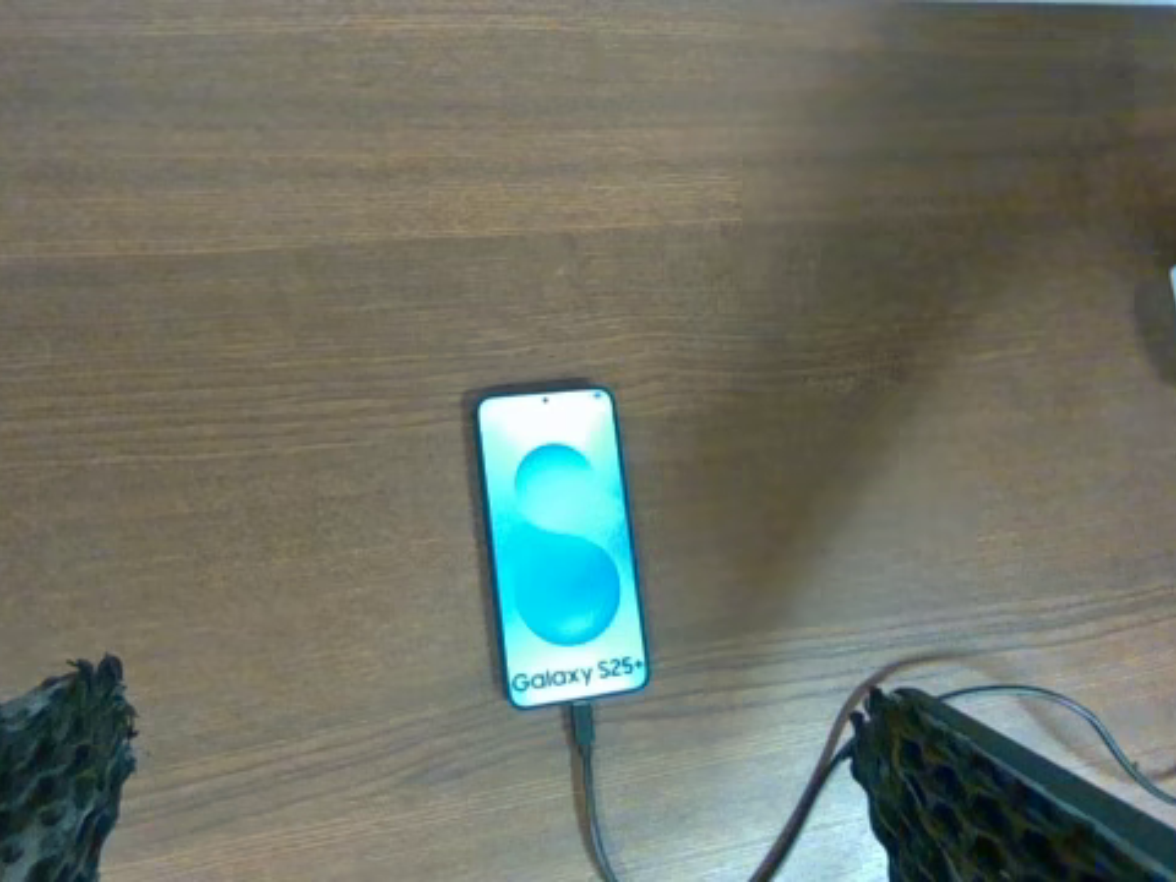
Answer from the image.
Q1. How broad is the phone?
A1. about 7.3 cm

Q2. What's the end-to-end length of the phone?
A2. about 15.7 cm

